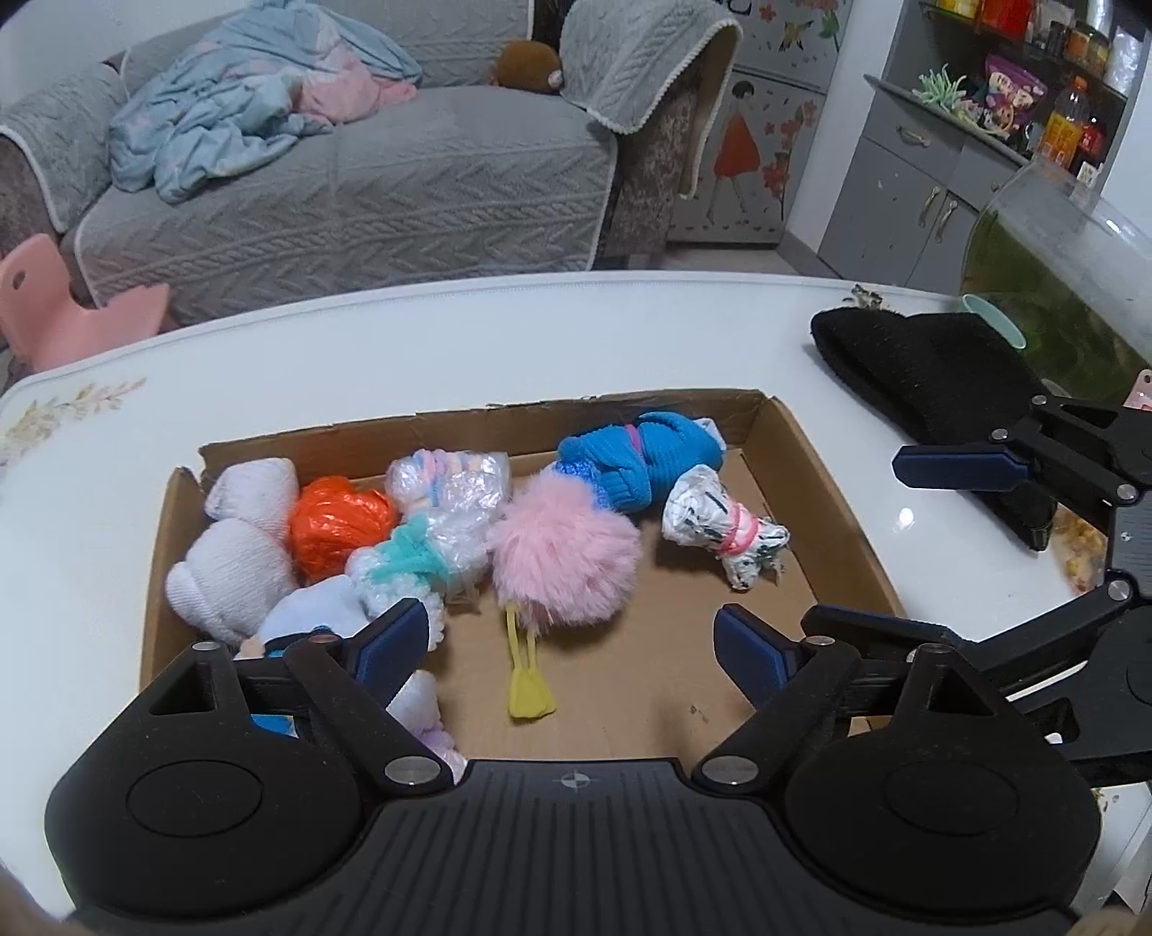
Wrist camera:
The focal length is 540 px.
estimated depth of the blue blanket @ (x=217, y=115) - 707mm
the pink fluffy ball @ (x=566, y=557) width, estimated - 62mm
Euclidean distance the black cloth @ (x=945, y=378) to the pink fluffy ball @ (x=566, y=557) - 336mm
